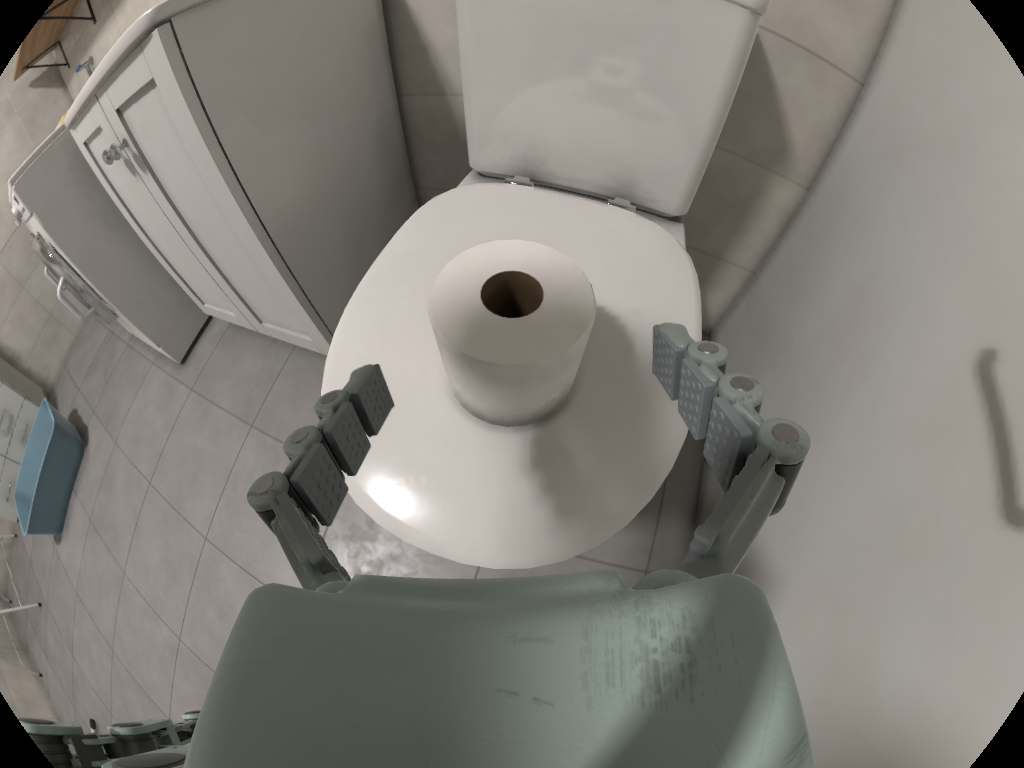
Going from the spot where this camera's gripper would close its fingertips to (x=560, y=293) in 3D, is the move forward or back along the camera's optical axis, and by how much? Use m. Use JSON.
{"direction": "forward", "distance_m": 0.071}

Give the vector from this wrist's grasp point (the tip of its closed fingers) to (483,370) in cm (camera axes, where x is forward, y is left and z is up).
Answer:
(5.4, 1.7, 0.0)

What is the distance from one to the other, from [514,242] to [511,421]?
132 mm

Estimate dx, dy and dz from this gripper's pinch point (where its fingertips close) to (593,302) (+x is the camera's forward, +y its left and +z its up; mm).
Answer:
(69, -50, 44)

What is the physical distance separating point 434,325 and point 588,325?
0.092m

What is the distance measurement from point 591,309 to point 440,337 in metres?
0.093

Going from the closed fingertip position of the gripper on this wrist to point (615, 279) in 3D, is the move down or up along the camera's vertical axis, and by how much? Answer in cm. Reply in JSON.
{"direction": "up", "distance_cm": 10.2}

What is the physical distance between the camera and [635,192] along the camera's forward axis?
45.7 cm

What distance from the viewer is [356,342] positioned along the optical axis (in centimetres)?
32.3

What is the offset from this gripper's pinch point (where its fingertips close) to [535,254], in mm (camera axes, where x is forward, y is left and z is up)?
(87, -15, 82)

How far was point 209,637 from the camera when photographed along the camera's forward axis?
49.8 cm

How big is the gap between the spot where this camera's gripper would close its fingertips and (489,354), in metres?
0.053

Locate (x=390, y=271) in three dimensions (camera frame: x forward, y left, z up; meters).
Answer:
(0.364, 0.132, 0.122)

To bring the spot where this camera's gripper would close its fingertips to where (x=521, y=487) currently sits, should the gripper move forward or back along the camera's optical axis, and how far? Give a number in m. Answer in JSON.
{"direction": "forward", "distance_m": 0.114}

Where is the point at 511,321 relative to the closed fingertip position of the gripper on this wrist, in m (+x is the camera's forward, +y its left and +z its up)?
(0.061, 0.002, 0.030)

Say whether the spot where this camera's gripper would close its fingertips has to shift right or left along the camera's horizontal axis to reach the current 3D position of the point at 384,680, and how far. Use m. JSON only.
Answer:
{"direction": "left", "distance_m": 0.017}

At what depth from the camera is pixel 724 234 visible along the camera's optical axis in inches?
24.44

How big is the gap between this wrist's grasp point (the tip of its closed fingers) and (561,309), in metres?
0.081

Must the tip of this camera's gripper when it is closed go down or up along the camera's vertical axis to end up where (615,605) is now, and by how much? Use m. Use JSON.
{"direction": "down", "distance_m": 0.035}

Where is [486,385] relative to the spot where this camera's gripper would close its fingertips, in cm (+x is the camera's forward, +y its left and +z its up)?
(7.1, 1.7, -0.8)
